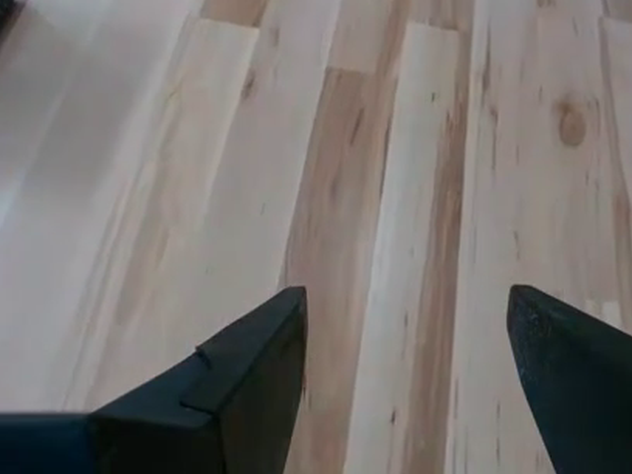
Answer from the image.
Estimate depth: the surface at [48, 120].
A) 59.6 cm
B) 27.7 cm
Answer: B) 27.7 cm
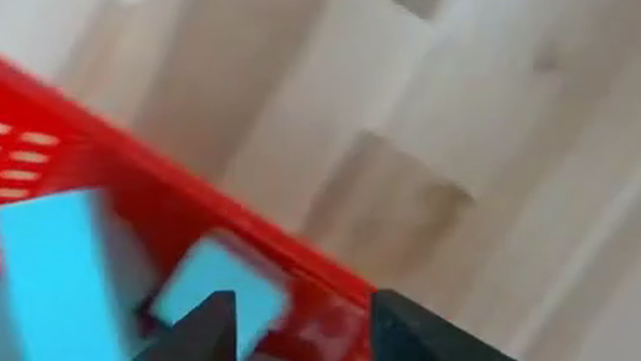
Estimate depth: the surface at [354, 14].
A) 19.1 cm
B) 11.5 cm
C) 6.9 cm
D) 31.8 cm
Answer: A) 19.1 cm
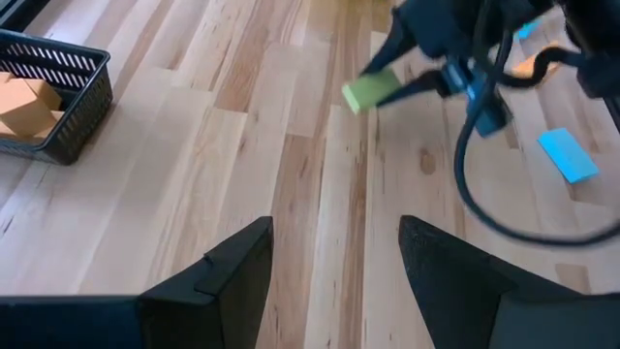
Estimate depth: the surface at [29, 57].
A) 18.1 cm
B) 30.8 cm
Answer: B) 30.8 cm
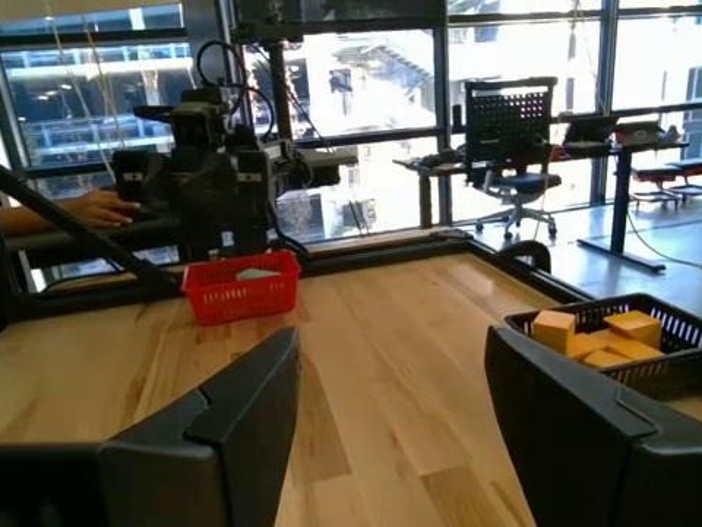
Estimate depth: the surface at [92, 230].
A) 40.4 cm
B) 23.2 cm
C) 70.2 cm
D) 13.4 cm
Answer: C) 70.2 cm
